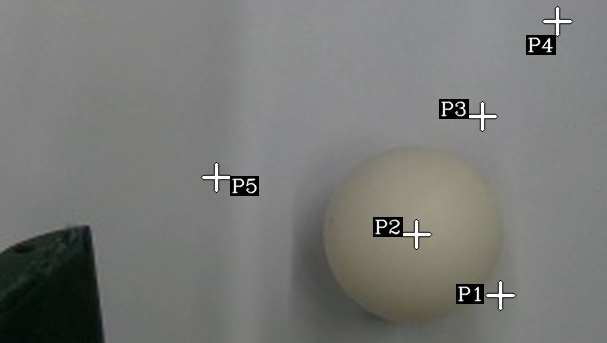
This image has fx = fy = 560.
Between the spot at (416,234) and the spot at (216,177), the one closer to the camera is the spot at (416,234).
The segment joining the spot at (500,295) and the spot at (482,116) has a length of 4.8 centimeters.
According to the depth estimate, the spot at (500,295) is 14.1 centimeters from the camera.
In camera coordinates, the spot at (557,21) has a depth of 15.5 centimeters.
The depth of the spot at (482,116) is 15.1 centimeters.
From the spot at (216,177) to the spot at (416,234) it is 6.5 centimeters.
